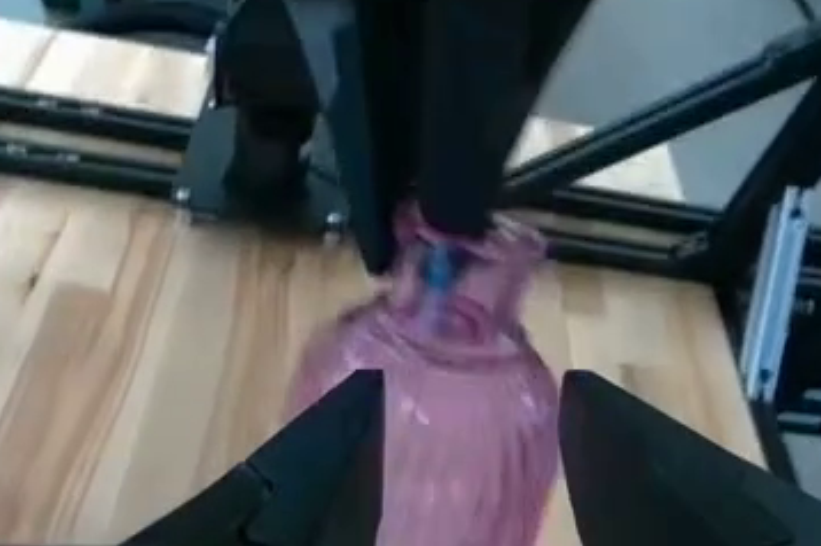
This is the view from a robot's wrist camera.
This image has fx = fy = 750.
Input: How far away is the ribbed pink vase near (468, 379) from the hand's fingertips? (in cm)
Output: I estimate 3.4 cm.
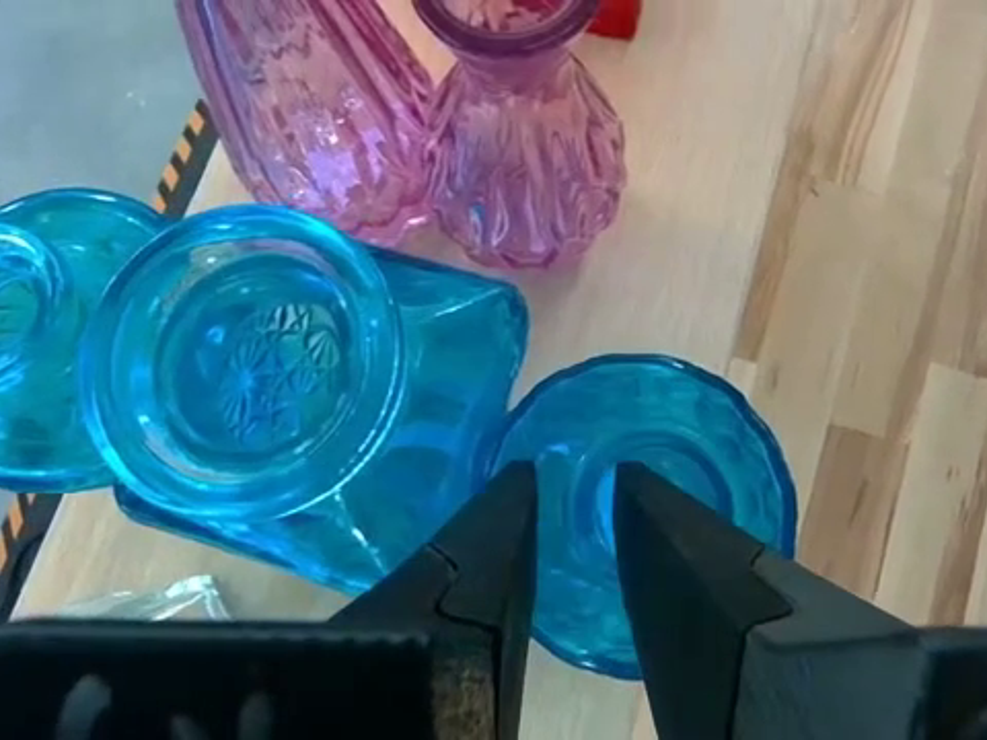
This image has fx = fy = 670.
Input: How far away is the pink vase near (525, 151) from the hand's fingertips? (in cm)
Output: I estimate 8.9 cm.
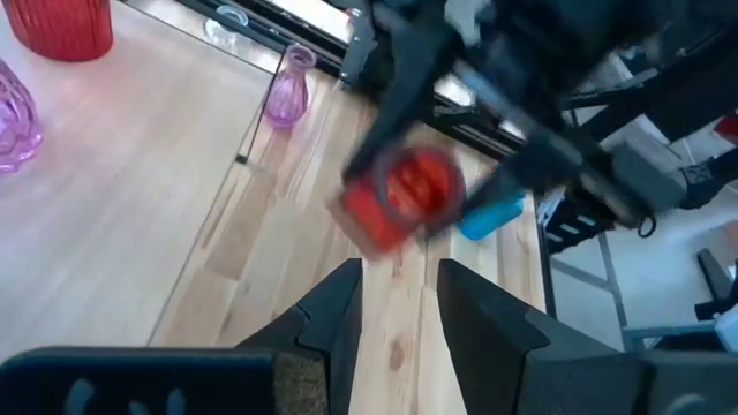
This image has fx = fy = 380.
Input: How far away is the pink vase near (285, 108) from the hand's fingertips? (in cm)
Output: I estimate 42.6 cm.
